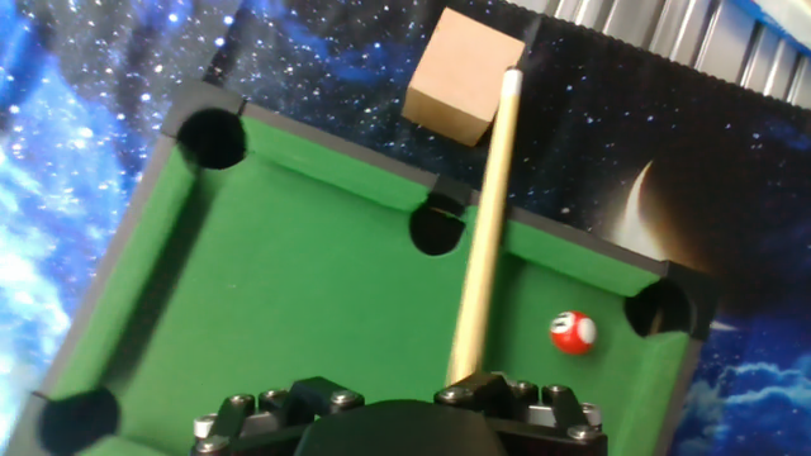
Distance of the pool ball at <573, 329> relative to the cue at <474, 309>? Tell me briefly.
I'd say 6.0 cm.

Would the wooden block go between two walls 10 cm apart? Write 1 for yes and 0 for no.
1

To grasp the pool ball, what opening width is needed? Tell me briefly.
2.5 cm or so.

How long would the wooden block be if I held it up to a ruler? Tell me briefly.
Roughly 7.8 cm at its longest.

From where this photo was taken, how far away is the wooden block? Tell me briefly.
About 36.8 cm.

